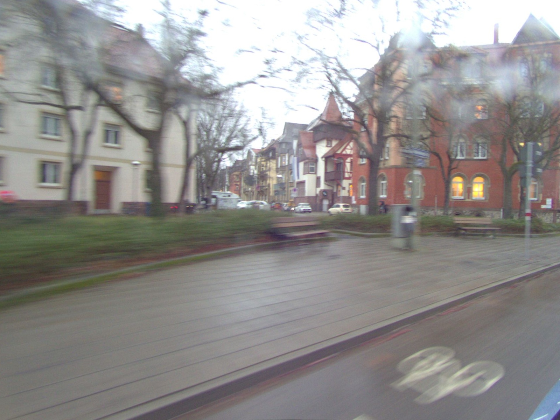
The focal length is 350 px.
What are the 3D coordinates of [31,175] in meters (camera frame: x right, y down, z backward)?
(-15.41, -2.07, -22.21)

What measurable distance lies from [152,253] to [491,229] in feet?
50.3

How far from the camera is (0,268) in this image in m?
4.35

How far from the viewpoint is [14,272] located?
4.63m

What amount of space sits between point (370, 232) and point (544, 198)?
2889cm

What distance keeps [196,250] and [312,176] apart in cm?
5343

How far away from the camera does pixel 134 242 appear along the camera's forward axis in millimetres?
6462

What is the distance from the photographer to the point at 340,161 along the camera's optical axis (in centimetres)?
5571

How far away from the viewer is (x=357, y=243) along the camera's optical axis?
10.9 meters

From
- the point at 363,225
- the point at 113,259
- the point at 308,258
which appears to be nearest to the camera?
the point at 113,259

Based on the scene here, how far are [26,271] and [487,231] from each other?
16.4 metres

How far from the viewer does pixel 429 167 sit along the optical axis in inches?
1375

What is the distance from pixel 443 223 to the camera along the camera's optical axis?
15.9 meters

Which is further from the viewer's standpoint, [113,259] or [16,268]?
[113,259]

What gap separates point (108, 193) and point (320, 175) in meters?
38.4

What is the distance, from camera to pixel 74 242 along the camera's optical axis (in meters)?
5.71

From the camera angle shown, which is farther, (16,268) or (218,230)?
(218,230)

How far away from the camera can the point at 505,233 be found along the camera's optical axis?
610 inches

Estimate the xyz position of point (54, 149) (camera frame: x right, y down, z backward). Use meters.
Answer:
(-14.59, -3.76, -23.08)

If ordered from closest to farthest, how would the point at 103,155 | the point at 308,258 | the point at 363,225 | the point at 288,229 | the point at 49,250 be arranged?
1. the point at 49,250
2. the point at 308,258
3. the point at 288,229
4. the point at 363,225
5. the point at 103,155

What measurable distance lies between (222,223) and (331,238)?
3.86 meters

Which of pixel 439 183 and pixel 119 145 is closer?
pixel 119 145

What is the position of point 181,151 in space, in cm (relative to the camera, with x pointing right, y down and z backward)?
(-812, -465, -2895)
